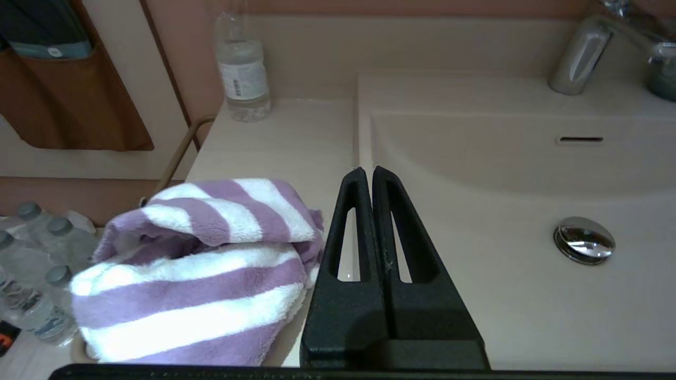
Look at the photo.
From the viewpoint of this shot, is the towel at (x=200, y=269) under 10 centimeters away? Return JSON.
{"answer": false}
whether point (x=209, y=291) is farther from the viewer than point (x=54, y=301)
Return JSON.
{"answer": false}
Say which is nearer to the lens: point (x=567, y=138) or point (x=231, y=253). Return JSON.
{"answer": "point (x=231, y=253)"}
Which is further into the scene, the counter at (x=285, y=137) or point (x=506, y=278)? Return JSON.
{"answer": "counter at (x=285, y=137)"}
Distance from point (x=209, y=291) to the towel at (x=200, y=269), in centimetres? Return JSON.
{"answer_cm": 2.2}
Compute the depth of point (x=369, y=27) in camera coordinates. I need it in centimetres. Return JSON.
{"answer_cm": 49.1}
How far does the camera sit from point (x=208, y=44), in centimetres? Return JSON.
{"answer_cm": 53.2}
